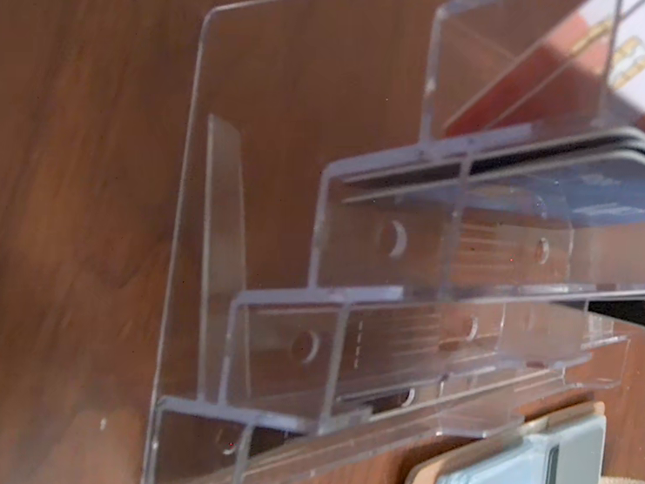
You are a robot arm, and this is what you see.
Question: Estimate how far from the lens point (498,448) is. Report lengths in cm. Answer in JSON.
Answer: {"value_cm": 23.4}

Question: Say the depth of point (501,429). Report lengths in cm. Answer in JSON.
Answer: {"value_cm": 23.9}

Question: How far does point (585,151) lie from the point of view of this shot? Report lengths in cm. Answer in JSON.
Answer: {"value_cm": 7.2}

